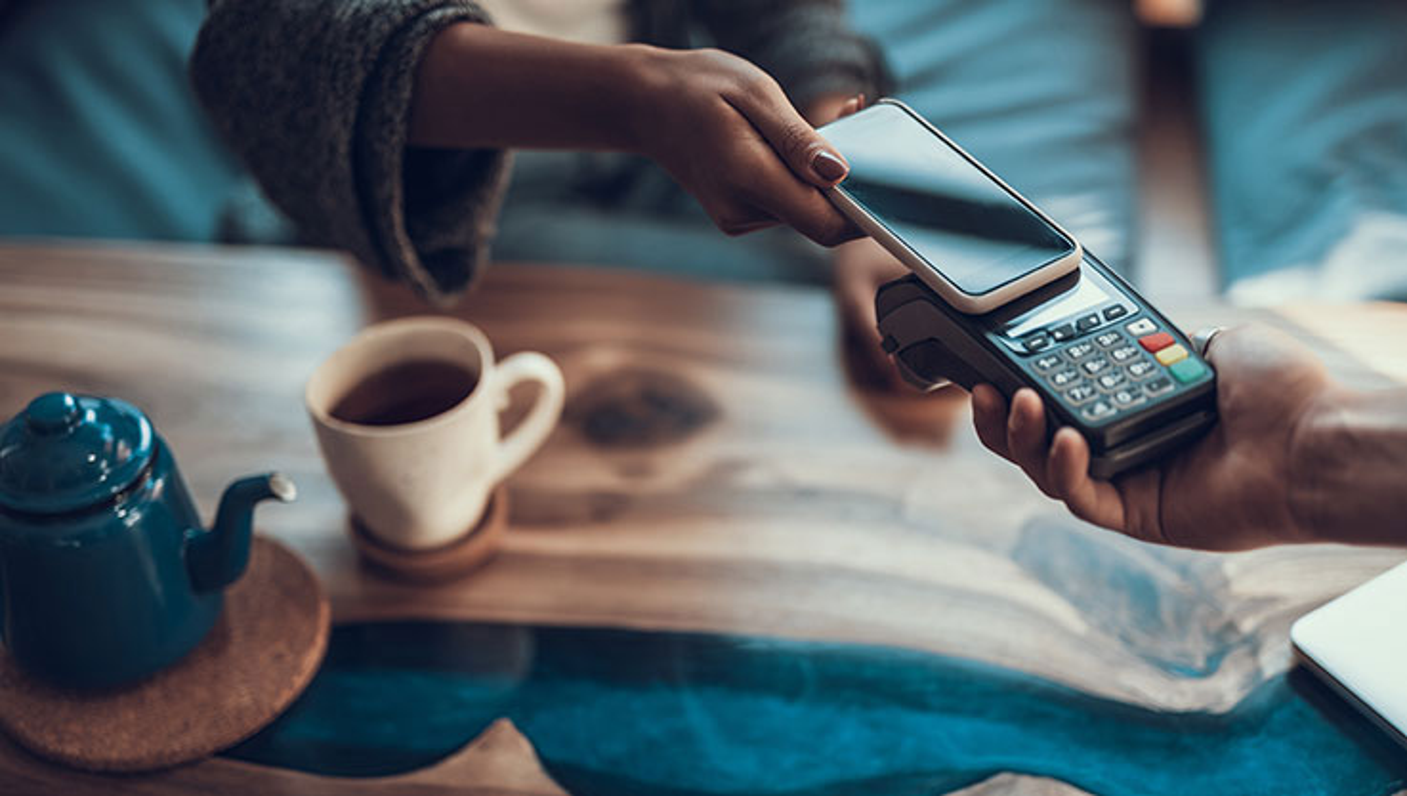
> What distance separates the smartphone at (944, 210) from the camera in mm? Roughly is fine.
~717 mm
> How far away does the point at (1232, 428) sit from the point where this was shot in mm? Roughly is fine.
~693 mm
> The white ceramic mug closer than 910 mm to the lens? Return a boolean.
true
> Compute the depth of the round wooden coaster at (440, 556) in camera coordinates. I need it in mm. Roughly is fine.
~769 mm
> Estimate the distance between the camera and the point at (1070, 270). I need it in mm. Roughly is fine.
~707 mm
